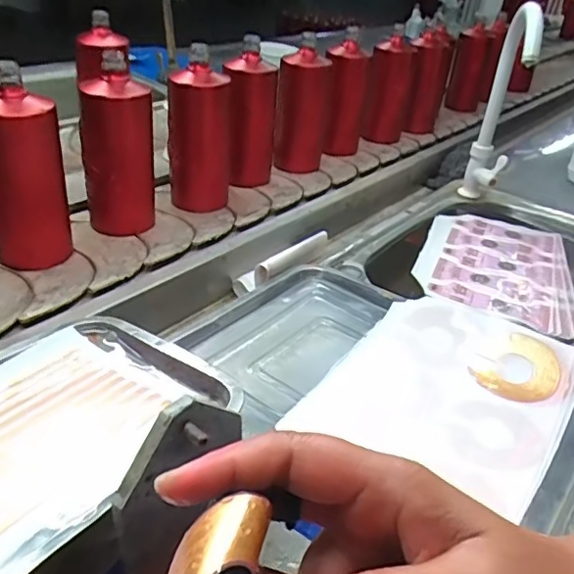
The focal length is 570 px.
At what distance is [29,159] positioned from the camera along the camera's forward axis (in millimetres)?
614

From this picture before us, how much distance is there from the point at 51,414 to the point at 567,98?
1.822 metres

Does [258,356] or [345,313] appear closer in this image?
[258,356]

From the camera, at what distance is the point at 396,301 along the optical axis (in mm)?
666

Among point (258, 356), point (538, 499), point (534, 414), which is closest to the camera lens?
point (538, 499)

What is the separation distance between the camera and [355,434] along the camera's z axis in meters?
0.510

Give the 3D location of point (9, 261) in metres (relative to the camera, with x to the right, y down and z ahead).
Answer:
(-0.320, -0.030, 0.660)

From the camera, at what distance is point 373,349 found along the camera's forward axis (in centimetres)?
60.4

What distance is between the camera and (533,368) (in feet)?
1.858

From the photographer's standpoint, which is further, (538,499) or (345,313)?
(345,313)

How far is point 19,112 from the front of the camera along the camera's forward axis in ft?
1.927

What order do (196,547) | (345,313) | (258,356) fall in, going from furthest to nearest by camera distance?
(345,313) → (258,356) → (196,547)

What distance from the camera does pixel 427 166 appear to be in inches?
42.83

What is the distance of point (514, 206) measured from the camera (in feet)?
3.272

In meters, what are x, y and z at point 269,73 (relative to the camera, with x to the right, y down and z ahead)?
(-0.026, -0.322, 0.864)

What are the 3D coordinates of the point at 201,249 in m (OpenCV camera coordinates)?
(-0.108, -0.048, 0.721)

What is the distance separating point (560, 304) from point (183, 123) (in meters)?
0.554

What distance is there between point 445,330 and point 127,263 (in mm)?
370

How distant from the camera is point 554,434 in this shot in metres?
0.498

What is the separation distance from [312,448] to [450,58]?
1.449 m

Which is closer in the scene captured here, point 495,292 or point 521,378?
point 521,378

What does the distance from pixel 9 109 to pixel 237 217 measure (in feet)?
1.026

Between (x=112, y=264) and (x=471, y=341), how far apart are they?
41.3cm
